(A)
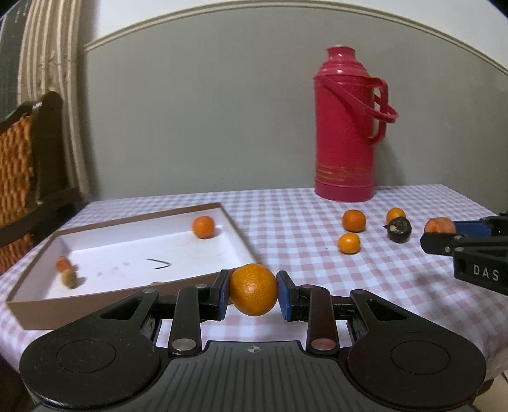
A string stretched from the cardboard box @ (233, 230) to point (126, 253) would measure 18.6cm.
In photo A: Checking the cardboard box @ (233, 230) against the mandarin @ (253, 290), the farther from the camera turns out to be the cardboard box.
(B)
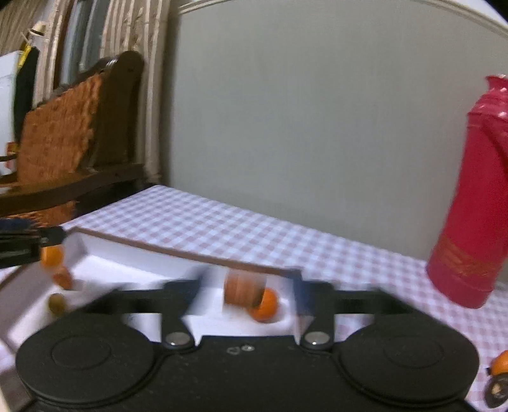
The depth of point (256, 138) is 51.3cm.
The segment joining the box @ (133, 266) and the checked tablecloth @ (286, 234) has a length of 26.9cm.
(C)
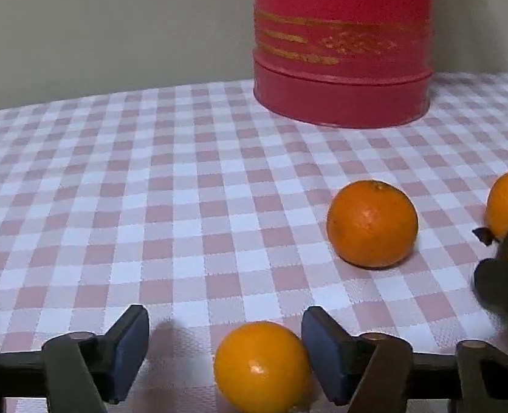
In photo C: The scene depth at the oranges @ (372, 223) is 18.9cm.
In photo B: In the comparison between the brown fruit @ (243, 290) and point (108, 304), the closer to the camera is point (108, 304).
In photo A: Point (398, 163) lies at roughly 61.8cm from the camera.
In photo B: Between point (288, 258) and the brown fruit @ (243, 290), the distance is 25.3cm.
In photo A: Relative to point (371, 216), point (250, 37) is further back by 7.2cm.
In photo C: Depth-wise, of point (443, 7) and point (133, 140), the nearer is point (133, 140).
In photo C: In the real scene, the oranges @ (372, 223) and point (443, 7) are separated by 36.6cm, point to point.
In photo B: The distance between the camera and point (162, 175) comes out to 70.2cm.
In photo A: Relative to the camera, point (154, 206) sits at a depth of 55.6cm.
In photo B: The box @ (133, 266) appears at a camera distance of 29.3cm.
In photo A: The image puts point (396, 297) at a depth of 22.6cm.
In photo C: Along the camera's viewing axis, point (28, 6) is 38.1cm out.
